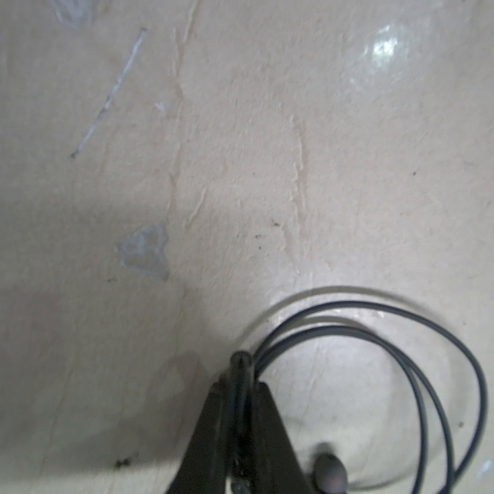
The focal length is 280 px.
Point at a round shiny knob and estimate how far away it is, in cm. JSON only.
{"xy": [330, 474], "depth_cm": 9.6}
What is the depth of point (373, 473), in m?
0.110
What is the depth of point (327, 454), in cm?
10.4
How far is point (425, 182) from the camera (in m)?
0.096
